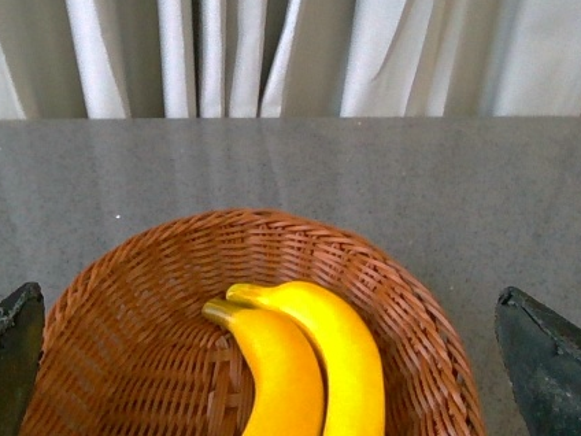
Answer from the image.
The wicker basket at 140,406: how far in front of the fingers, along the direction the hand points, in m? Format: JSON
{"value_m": 0.131}
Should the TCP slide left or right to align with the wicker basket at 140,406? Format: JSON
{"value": "left"}
